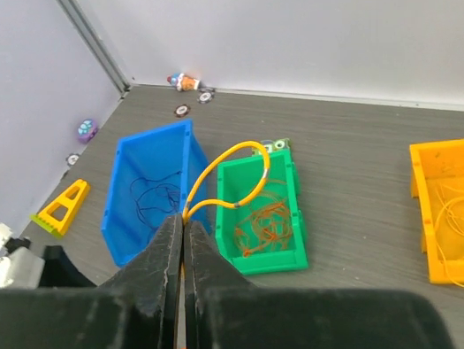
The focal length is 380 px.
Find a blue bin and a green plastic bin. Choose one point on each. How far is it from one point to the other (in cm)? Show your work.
Blue bin: pixel (161, 162), depth: about 76.1 cm
Green plastic bin: pixel (239, 173), depth: about 63.6 cm
Gap in the image plane: about 14.1 cm
Depth gap = 76.1 - 63.6 = 12.5 cm
Total distance = sqrt(gap in the image plane^2 + depth gap^2) = sqrt(14.1^2 + 12.5^2) = 18.8 cm
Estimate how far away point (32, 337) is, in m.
0.03
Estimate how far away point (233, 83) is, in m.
0.87
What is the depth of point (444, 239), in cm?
51.0
